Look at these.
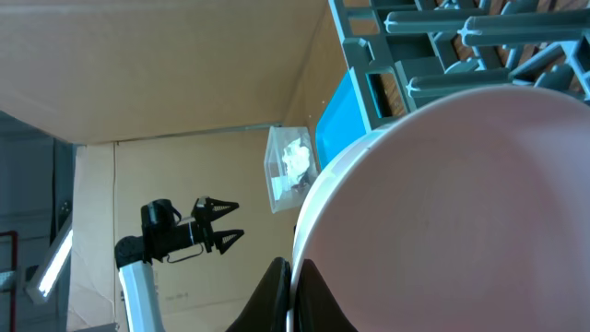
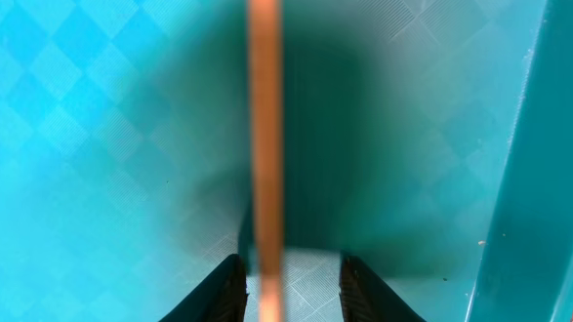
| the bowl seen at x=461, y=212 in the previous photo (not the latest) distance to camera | 5 inches |
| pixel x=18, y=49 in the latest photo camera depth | 4 inches |
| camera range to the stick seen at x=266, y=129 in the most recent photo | 3 inches |
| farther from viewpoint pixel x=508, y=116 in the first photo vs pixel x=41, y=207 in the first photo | pixel x=41, y=207 in the first photo |
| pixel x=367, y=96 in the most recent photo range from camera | 3 inches |
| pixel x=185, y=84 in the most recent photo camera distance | 3 inches |
